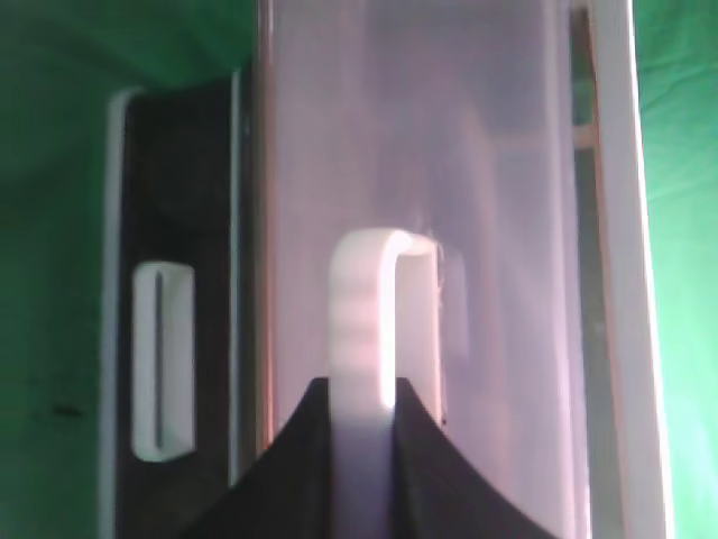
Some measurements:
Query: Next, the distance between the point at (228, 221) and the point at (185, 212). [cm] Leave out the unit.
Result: 3.1
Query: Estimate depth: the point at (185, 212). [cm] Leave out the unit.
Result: 33.8
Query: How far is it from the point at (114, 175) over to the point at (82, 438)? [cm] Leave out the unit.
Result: 16.2
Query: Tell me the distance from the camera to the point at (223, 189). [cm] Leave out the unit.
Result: 33.3
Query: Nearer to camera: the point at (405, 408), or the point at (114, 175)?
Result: point at (405, 408)
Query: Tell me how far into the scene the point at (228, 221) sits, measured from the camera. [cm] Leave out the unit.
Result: 32.8
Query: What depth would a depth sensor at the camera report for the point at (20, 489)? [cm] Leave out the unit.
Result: 29.9
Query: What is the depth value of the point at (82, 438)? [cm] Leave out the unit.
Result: 33.3
